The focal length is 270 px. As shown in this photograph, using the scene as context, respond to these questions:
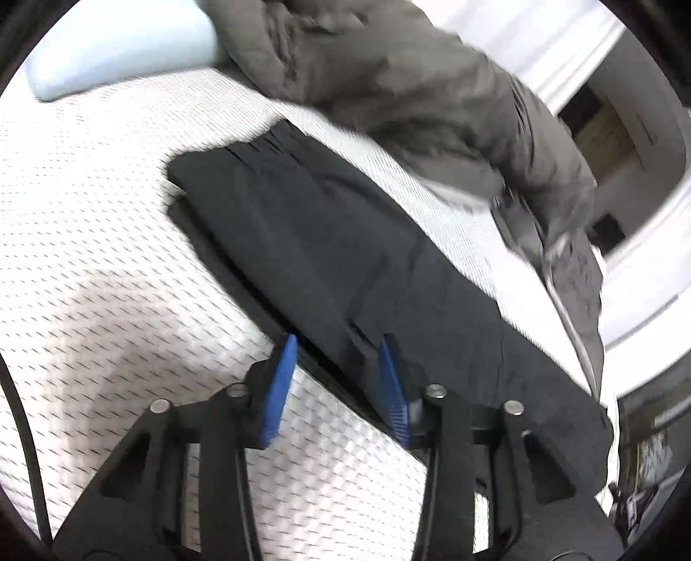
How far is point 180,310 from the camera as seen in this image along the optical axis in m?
0.132

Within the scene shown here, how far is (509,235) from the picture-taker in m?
0.460

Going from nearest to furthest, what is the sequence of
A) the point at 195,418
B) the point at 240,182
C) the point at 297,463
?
the point at 195,418 → the point at 297,463 → the point at 240,182

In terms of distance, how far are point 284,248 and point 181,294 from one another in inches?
2.97

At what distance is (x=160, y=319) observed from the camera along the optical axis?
12.2cm

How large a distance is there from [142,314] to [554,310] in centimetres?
68.6

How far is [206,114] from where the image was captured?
23.7 centimetres

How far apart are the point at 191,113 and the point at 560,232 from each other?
2.408 feet

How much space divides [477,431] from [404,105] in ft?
1.386

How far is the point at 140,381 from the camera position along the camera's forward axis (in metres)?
0.098

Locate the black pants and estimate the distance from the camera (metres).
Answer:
(345,241), 0.217 metres

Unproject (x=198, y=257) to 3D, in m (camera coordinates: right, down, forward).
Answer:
(-0.091, -0.013, 0.156)

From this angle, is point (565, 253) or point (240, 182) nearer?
point (240, 182)

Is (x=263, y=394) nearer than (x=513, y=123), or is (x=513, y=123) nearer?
(x=263, y=394)

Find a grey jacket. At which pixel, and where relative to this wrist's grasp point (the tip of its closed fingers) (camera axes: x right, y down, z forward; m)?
(410, 86), offset (0.109, -0.325, 0.186)

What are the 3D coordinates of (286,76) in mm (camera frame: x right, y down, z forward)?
(-83, -322, 330)

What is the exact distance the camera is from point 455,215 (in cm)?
40.9

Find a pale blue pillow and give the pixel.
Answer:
[121,48]

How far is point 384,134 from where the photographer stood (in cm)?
38.5

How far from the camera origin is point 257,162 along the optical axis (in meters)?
0.208

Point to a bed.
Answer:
(86, 224)
